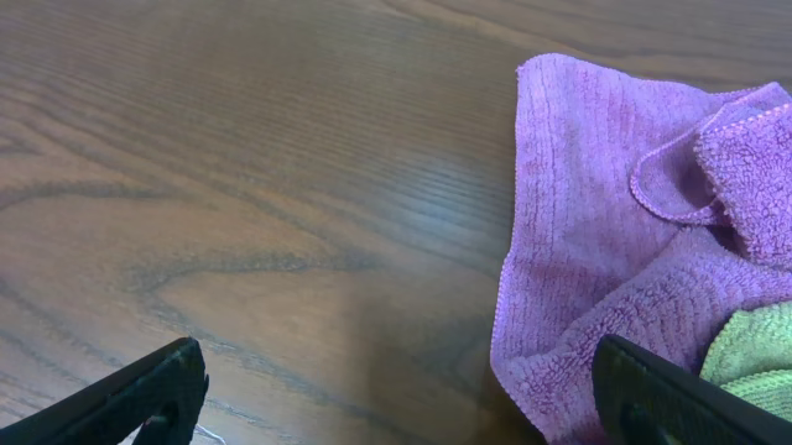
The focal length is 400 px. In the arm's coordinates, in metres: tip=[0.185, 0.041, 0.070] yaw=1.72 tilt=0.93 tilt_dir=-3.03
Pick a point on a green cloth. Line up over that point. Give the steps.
Green cloth: at (755, 352)
Spot straight below the gripper: (381, 400)
Error right in the picture ≈ 0.144 m
Error up in the picture ≈ 0.017 m
Picture right, in the arm's axes = (cos(yaw), sin(yaw)) = (cos(1.72), sin(1.72)) = (-0.149, 0.989)
Picture up, in the arm's axes = (-sin(yaw), cos(yaw)) = (-0.989, -0.149)
Move = error right * picture right + error up * picture up = 0.144 * (-0.149, 0.989) + 0.017 * (-0.989, -0.149) = (-0.038, 0.140) m
New position = tip + move = (0.185, 0.041) + (-0.038, 0.140) = (0.147, 0.181) m
Distance to move = sqrt((-0.038)^2 + 0.140^2) = 0.145 m
Lined up before the move (within 0.02 m)? 0.145 >= 0.02, so no
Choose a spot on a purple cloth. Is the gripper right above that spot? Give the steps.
Purple cloth: at (619, 235)
Spot straight below the gripper: (381, 400)
Error right in the picture ≈ 0.119 m
Error up in the picture ≈ 0.078 m
Picture right, in the arm's axes = (cos(yaw), sin(yaw)) = (cos(1.72), sin(1.72)) = (-0.149, 0.989)
Picture up, in the arm's axes = (-sin(yaw), cos(yaw)) = (-0.989, -0.149)
Move = error right * picture right + error up * picture up = 0.119 * (-0.149, 0.989) + 0.078 * (-0.989, -0.149) = (-0.095, 0.106) m
New position = tip + move = (0.185, 0.041) + (-0.095, 0.106) = (0.090, 0.147) m
Distance to move = sqrt((-0.095)^2 + 0.106^2) = 0.142 m
Lined up (within 0.02 m)? 0.142 >= 0.02, so no
